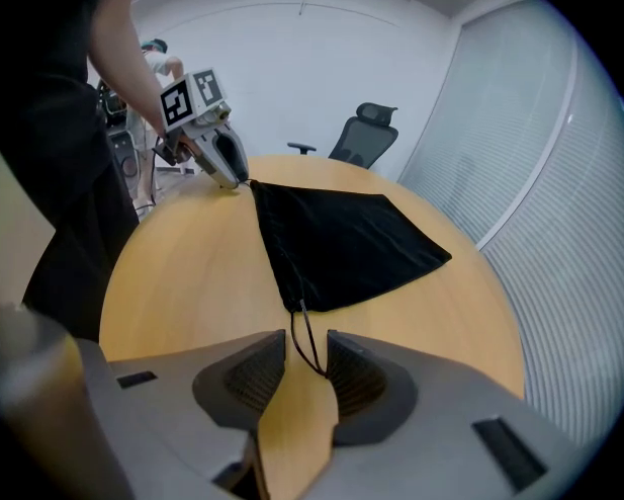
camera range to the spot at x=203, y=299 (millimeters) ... 117
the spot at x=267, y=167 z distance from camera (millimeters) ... 362
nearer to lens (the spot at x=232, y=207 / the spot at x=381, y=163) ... spot at x=232, y=207
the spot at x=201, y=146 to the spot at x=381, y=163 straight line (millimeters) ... 1535
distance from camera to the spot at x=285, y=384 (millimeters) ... 91
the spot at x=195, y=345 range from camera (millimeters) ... 90
